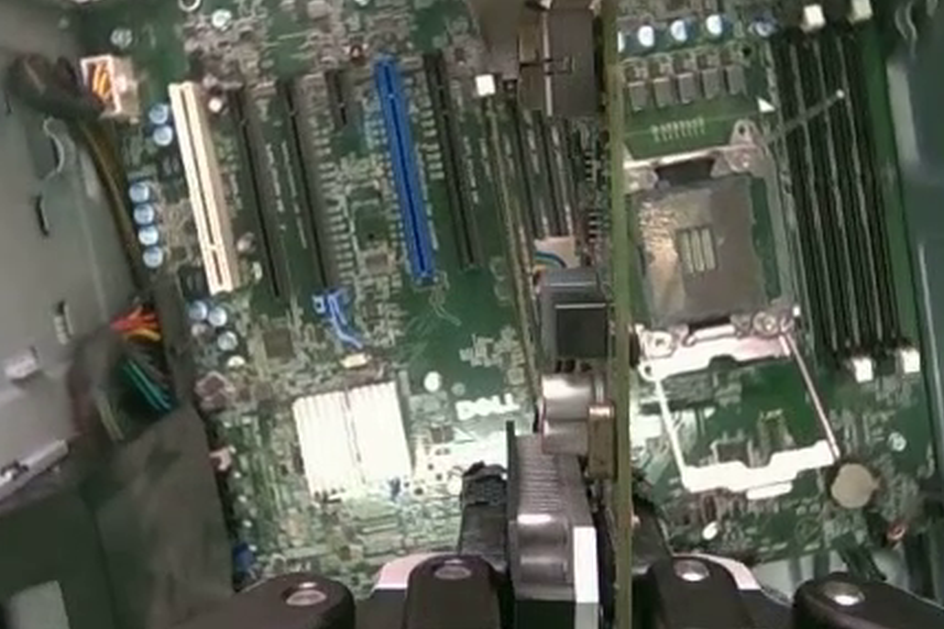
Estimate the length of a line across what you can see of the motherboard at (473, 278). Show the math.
Real size ≈ 30.8 cm
Opposite edges: (182, 343), (895, 185)
Apparent size = √((895 - 182)² + (343 - 185)²) = 730 px
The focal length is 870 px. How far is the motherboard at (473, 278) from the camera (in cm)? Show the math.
Distance from the camera = focal length × real size / apparent size = 870 × 30.8 / 730 = 36.7 cm
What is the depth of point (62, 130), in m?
0.32
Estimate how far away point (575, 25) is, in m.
0.12
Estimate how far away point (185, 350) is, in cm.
35.4
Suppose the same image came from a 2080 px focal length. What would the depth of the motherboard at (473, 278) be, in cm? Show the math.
Distance from the camera = focal length × real size / apparent size = 2080 × 30.8 / 730 = 87.8 cm
